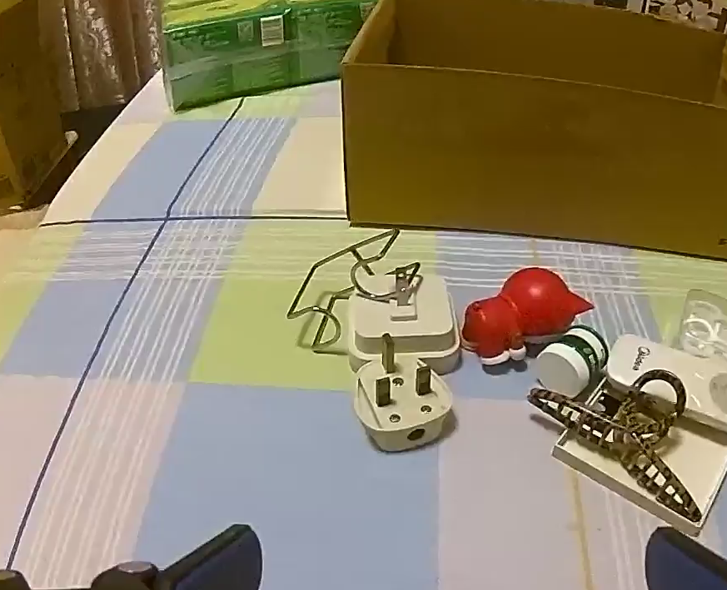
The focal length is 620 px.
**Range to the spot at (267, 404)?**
341 millimetres.

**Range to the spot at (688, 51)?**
511 millimetres.

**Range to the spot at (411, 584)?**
257 millimetres.

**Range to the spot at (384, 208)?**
453 millimetres.

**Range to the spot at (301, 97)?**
644 millimetres.

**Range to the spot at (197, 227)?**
476 millimetres.

